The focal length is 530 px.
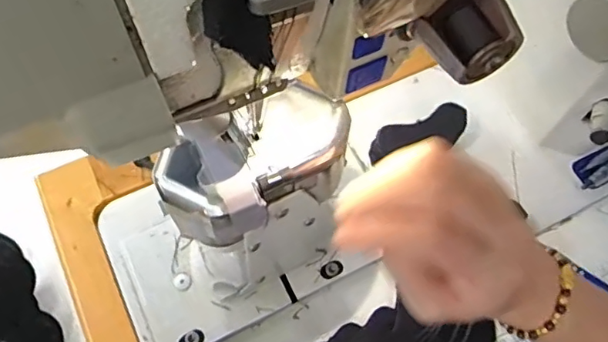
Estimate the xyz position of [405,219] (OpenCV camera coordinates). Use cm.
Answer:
(4.1, 1.9, 21.0)

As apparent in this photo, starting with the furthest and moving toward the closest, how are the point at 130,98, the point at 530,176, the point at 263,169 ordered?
1. the point at 530,176
2. the point at 263,169
3. the point at 130,98

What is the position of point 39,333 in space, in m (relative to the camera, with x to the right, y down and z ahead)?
(-0.194, 0.119, 0.399)

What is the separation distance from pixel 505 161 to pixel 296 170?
29.3 cm

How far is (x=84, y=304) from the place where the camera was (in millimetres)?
409

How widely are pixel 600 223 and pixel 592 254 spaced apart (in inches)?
1.26

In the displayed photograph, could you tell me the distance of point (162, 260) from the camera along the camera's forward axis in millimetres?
412

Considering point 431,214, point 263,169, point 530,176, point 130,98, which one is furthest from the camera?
point 530,176

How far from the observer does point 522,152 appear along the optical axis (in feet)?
1.52

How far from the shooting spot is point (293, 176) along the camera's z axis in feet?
0.84

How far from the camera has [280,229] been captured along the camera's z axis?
1.344 ft

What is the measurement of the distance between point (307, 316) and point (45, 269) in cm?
21.7

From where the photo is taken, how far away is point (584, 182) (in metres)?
0.46

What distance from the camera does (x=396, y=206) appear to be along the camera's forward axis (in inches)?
8.29

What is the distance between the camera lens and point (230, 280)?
390 millimetres

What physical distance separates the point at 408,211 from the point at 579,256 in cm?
28.9

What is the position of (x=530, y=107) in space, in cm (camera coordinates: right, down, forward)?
(19.2, -5.4, 44.3)

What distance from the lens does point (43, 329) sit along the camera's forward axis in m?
0.40

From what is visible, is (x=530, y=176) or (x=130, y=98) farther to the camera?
(x=530, y=176)

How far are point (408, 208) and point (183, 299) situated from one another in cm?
24.6

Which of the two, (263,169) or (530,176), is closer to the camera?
(263,169)

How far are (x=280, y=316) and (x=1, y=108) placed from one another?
31.8 centimetres
